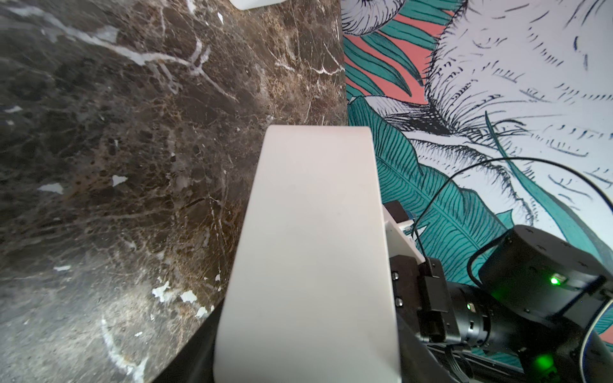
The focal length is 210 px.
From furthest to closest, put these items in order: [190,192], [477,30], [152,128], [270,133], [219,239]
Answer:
1. [477,30]
2. [219,239]
3. [190,192]
4. [152,128]
5. [270,133]

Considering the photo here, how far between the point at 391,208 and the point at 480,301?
0.11m

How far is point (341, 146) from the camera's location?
0.361 ft

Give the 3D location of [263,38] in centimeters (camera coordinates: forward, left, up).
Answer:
(25.7, 4.4, 16.5)

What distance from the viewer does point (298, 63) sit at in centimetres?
32.4

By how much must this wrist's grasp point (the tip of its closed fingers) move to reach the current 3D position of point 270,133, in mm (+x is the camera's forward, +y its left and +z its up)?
(20, 16, 77)

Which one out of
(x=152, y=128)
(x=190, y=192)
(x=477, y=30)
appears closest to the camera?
(x=152, y=128)

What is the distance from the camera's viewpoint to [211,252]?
0.634 feet

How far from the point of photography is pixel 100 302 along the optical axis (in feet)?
0.42

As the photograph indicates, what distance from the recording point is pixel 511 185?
17.51 inches

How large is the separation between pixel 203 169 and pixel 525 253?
0.882 feet

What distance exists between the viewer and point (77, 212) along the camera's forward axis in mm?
121

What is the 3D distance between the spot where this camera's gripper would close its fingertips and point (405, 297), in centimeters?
12.3

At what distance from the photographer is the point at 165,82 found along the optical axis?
16.2 centimetres

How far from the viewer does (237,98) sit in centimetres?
22.1

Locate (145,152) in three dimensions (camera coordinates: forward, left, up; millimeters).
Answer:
(150, 108, 22)

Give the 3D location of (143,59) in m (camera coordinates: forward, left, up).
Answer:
(0.149, 0.109, 0.082)

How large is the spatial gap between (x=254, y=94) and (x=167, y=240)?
0.541ft

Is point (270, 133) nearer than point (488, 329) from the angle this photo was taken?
Yes

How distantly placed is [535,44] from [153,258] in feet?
2.14

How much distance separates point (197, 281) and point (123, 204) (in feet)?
0.27

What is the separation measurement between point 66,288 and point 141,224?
0.147 ft

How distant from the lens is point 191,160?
7.03 inches

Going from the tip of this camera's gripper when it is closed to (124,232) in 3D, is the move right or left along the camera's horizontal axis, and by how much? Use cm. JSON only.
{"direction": "left", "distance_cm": 11.4}

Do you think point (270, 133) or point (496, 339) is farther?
point (496, 339)

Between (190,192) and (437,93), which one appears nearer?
(190,192)

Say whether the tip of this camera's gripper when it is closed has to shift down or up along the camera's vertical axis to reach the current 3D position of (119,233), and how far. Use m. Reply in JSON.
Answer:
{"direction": "up", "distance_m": 0.022}
